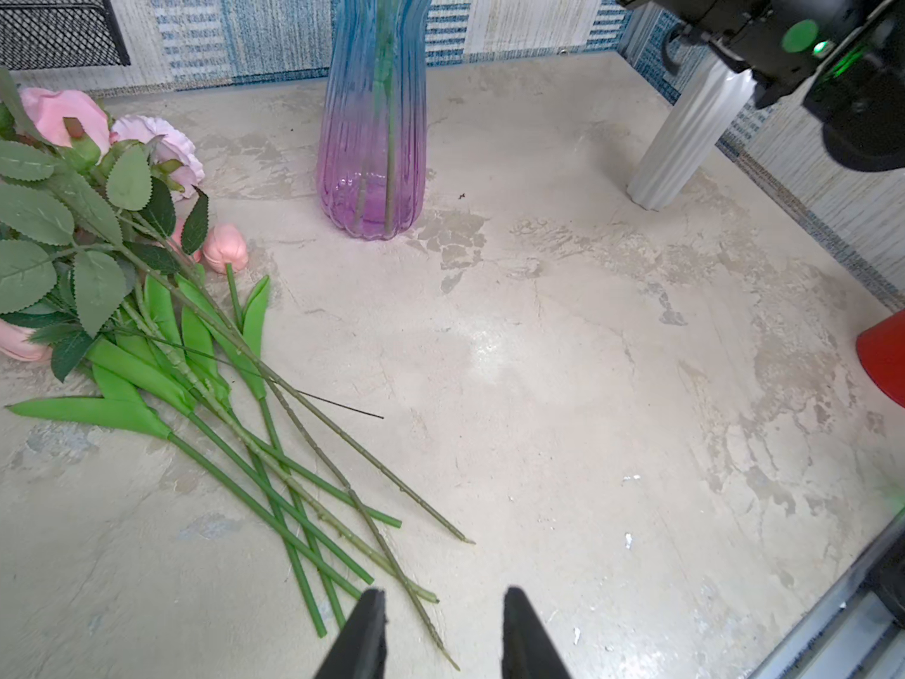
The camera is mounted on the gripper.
Question: On which side of the pink flower at (51, 106), left or right as the camera sees it, should a brace go so it doesn't tip when the gripper pushes it sideways?
[1] right [2] left
Answer: [2] left

Question: Suppose the planner mirrors the frame horizontally. Which side, left or right, holds the pink flower at (51, 106)?
[1] right [2] left
Answer: [1] right

